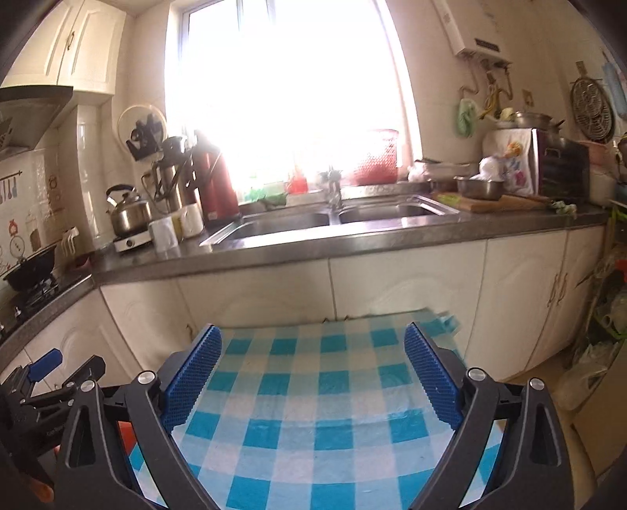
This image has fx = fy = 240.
How far off is the surface at (445, 228) from whoever took this picture? Round it. Reply in plain English.
Depth: 47 cm.
What's the camera's distance to the surface at (151, 324)? Round it. Reply in plain English.
About 64 cm.
Is the gap between the camera and the surface at (412, 296) smaller than 100 cm?
yes
What's the camera's distance to the surface at (164, 351)? Round it. Reply in plain English.
I'd say 68 cm.
What depth does the camera see the surface at (475, 84) at? Round it. Reply in plain English.
Its depth is about 71 cm.
From where the camera is, is the surface at (294, 421) the more distant one compared to the surface at (382, 285)?
no
Using depth, how far is the surface at (412, 296) from the surface at (294, 421)? Round it. Reply in plain English.
My estimate is 39 cm.
The surface at (151, 324) is how far from the surface at (382, 285)? Round it. Reply in plain English.
That's roughly 72 cm.
